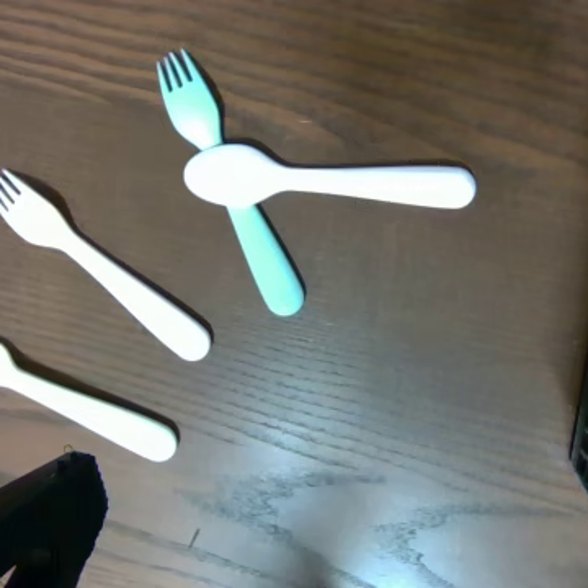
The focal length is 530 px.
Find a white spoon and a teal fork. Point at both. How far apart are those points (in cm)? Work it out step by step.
White spoon: pixel (234, 177), depth ≈ 29.2 cm
Teal fork: pixel (191, 105), depth ≈ 28.9 cm
Offset across the image ≈ 4.5 cm
Depth offset = 29.2 - 28.9 = 0.3 cm
Total distance = √(offset across the image² + depth offset²) = √(4.5² + 0.3²) = 4.5 cm
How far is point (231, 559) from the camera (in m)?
0.32
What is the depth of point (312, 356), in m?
0.30
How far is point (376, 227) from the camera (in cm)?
29.6
